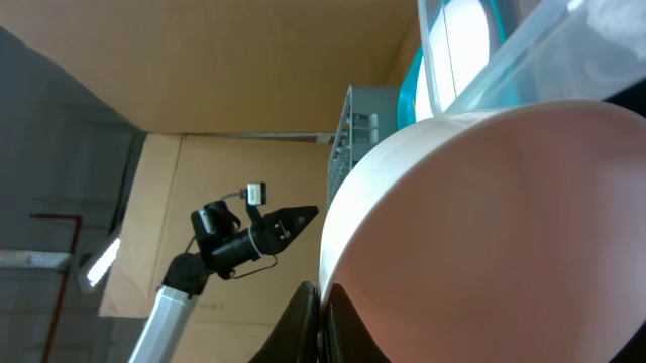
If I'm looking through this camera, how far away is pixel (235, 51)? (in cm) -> The depth is 71.9 cm.
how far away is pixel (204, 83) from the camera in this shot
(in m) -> I'd estimate 0.851 m.
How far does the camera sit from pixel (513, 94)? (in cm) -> Around 16.5 cm.
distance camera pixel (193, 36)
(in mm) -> Its depth is about 669 mm.
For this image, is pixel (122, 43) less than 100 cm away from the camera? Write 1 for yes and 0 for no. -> 1
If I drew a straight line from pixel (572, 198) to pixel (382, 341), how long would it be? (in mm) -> About 89 mm, straight-line.
